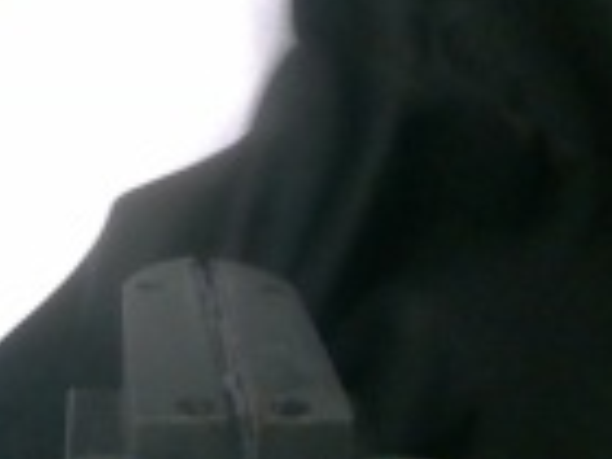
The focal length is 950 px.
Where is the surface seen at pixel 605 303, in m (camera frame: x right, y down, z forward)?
(0.035, 0.009, 0.124)

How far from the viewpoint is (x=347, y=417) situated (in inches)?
3.03

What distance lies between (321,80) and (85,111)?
0.123 feet

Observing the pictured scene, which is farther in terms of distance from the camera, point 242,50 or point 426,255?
point 242,50

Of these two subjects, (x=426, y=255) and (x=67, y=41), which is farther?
(x=67, y=41)

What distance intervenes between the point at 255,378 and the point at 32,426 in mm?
37

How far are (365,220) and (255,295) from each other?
3.3 cm

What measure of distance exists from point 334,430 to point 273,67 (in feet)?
0.288

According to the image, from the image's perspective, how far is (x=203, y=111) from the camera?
15.1cm

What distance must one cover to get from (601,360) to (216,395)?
5.8 cm

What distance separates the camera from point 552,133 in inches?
5.51

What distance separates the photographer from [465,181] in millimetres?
133

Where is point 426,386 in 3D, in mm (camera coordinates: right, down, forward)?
(13, 18, 113)

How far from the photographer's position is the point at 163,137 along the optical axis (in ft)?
0.484

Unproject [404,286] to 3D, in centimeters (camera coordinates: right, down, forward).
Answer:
(1.2, 0.7, 12.3)

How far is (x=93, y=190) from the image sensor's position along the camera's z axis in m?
0.142

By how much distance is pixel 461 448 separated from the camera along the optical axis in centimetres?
11.1

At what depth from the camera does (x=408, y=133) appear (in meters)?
0.134

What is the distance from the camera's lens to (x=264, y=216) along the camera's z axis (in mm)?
124
